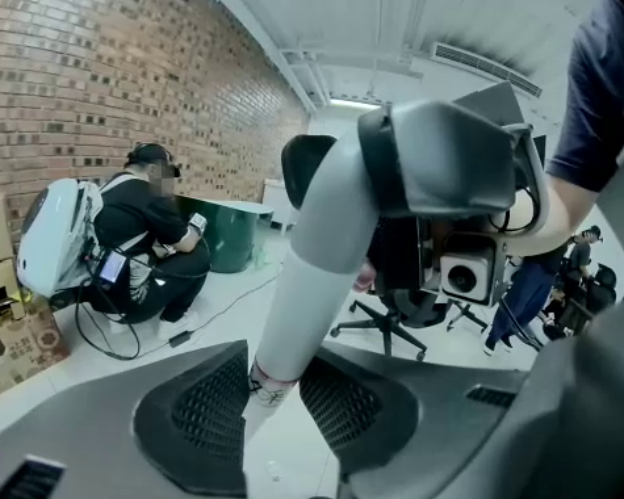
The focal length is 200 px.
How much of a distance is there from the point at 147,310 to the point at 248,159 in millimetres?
2205

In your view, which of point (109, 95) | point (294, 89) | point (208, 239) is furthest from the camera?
point (294, 89)

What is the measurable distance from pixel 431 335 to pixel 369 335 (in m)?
0.624

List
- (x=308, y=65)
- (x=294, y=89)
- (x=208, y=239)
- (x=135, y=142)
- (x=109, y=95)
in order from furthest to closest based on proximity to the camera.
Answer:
(x=294, y=89) > (x=308, y=65) > (x=208, y=239) > (x=135, y=142) > (x=109, y=95)

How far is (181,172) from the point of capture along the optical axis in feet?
4.441

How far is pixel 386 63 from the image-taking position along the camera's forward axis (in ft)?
7.022

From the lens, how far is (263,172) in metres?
2.811

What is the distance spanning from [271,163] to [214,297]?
2.406 metres

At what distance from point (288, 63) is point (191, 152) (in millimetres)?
2276

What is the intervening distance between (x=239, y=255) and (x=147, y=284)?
39.07 inches

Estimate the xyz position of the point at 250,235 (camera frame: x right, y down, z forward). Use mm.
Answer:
(-509, -113, 1587)

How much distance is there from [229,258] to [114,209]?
108.5 cm

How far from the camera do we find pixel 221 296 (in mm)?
1353

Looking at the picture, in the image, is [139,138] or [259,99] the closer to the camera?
[139,138]

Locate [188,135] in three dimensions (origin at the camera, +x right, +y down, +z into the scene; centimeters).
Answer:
(-98.7, -94.3, 127.7)

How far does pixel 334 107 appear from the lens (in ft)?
12.612

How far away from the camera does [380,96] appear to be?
10.814 ft

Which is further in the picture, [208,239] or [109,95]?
[208,239]

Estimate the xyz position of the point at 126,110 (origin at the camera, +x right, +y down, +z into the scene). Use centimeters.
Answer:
(-108.9, -84.9, 70.8)

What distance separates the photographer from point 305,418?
75.2 cm

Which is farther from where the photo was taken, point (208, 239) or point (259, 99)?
point (259, 99)

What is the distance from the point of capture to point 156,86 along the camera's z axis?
2.689 ft

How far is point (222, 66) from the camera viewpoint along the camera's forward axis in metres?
1.281
